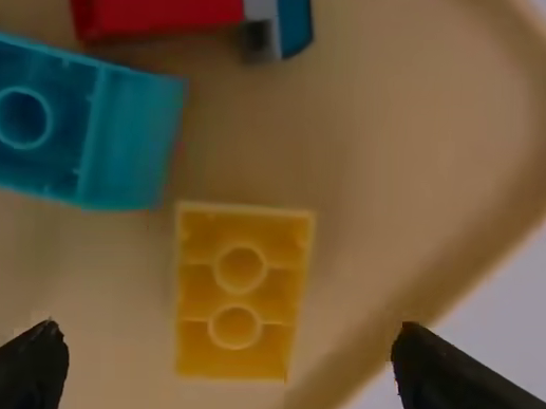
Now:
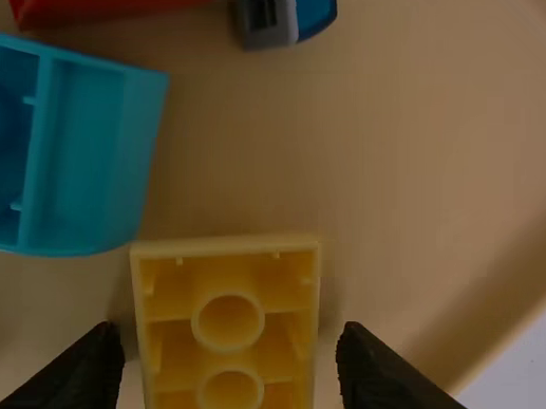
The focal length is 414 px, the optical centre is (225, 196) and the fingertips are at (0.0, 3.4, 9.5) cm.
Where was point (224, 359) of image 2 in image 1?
[233, 298]
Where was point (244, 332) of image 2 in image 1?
[249, 279]
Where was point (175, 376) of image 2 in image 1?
[194, 309]
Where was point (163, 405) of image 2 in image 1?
[182, 331]
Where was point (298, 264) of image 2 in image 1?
[296, 230]
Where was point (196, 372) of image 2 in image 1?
[210, 307]
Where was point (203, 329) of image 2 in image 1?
[221, 272]
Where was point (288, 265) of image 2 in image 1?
[288, 230]
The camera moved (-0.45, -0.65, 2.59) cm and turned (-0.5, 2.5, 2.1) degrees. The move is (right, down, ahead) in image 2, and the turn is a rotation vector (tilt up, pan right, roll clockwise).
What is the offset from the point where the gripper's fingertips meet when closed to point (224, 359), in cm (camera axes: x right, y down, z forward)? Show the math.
Same point in image 1: (233, 298)
Lens distortion: small
Without the rotation = (233, 298) rotated by (0.5, -2.5, -2.1) degrees = (219, 294)
Disparity in y = 294 - 359 = -65 px
Pixels from centre = 294 - 196 = 98 px
Depth = (focal length * move down - pixels from centre * move ahead) / disparity = (414 * (-0.65) - 98 * 2.59) / (-65) = (-269.1 - 253.82) / (-65) = -522.92 / (-65) = 8.0 cm
Right of the camera = (x - centre x) * depth / focal length = (224 - 225) * 8.0 / 414 = 0.0 cm
Down from the camera = (y - centre y) * depth / focal length = (359 - 196) * 8.0 / 414 = 3.1 cm
From the fingertips = (right, down, depth) - fingertips = (0.0, 3.1, 8.0) - (0.0, 3.4, 9.5) = (0.0, -0.3, -1.5) cm
Would closing now pinch that exact spot? yes
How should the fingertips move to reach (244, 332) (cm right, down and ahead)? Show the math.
Same point in image 1: (249, 279)
Lens distortion: small
Without the rotation = (249, 279) rotated by (0.5, -2.5, -2.1) degrees = (234, 275)
Disparity in y = 275 - 332 = -57 px
Pixels from centre = 275 - 196 = 79 px
Depth = (focal length * move down - pixels from centre * move ahead) / disparity = (414 * (-0.65) - 79 * 2.59) / (-57) = (-269.1 - 204.61) / (-57) = -473.71 / (-57) = 8.3 cm
Right of the camera = (x - centre x) * depth / focal length = (244 - 225) * 8.3 / 414 = 0.4 cm
Down from the camera = (y - centre y) * depth / focal length = (332 - 196) * 8.3 / 414 = 2.7 cm
From the fingertips = (right, down, depth) - fingertips = (0.4, 2.7, 8.3) - (0.0, 3.4, 9.5) = (0.4, -0.7, -1.2) cm
Would closing now pinch that exact spot? maybe
